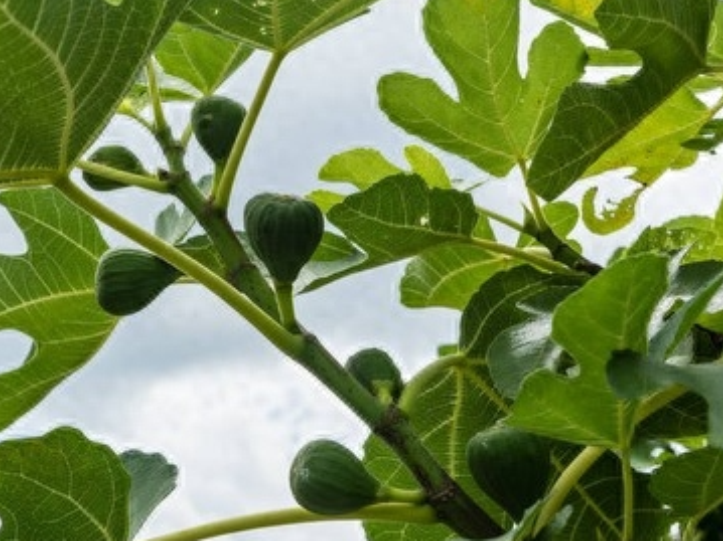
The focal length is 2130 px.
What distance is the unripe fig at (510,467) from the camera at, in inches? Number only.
31.9
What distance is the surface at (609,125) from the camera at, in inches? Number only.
37.6
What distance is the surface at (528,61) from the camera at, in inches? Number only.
41.0
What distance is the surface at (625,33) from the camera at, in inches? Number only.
36.5
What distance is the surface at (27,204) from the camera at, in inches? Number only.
39.8
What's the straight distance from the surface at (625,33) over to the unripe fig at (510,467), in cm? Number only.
21.8
